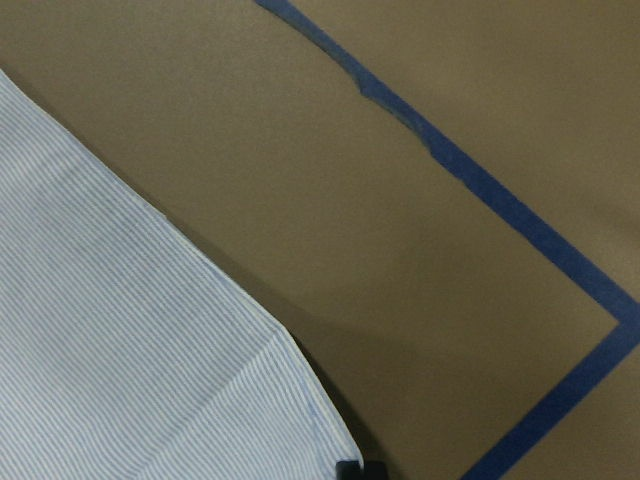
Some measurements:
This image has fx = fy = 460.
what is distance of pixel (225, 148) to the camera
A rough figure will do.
0.21 metres from the camera.
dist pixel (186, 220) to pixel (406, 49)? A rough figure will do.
The distance is about 0.12 metres.
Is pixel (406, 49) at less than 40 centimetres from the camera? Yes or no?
Yes
